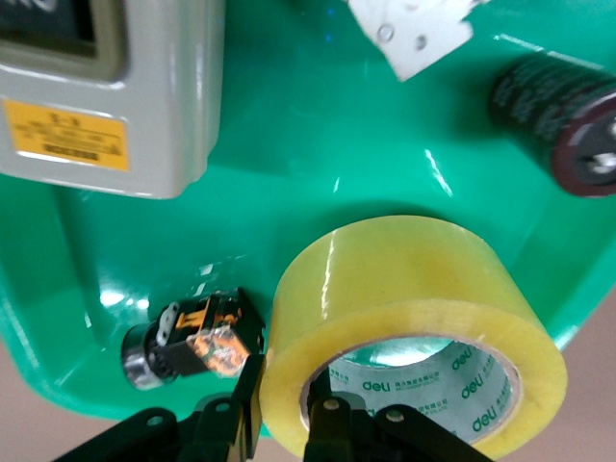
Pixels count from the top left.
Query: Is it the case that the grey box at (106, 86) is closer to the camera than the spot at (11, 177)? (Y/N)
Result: Y
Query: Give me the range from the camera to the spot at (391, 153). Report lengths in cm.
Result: About 14.9 cm
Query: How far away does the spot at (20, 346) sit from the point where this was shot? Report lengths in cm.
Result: About 18.6 cm
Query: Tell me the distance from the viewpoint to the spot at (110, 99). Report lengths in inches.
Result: About 3.6 in
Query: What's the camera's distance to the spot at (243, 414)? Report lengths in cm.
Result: About 12.0 cm
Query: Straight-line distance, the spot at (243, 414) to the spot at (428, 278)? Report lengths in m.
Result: About 0.073 m
